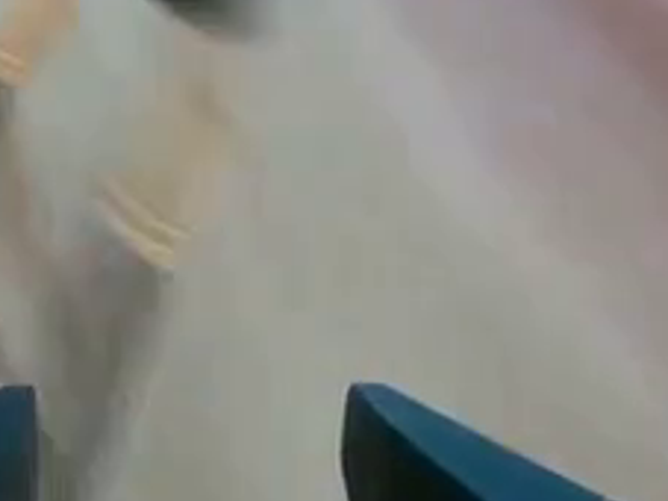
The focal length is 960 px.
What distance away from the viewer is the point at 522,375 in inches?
5.86

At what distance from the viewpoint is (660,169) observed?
0.159m

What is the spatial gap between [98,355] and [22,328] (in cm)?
1.4

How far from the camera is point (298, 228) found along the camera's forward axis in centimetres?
15.5

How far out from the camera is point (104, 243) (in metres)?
0.153

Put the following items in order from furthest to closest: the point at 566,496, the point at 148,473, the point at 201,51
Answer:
1. the point at 201,51
2. the point at 148,473
3. the point at 566,496

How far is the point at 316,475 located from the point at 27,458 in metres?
0.065

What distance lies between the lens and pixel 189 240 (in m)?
0.154

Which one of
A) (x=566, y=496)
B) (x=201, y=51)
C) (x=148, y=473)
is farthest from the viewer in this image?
(x=201, y=51)

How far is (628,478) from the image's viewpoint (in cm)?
14.5

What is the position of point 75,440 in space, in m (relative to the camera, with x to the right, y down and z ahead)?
(-0.040, 0.029, 0.143)

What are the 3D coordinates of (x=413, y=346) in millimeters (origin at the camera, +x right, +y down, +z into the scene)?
(11, 14, 150)

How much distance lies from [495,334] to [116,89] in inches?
2.88

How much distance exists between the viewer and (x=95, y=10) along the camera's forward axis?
0.166 meters

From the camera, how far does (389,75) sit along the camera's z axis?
16.3 cm

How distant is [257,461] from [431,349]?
0.101 ft

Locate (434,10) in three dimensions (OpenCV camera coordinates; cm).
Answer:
(1.5, -4.0, 16.7)

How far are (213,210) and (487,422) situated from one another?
2.06 inches

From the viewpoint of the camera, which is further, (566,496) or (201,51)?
(201,51)

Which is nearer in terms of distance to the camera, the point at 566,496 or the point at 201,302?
the point at 566,496

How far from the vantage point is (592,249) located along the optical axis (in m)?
0.155

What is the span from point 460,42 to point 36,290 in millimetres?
80

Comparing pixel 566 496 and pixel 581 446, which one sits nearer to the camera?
pixel 566 496
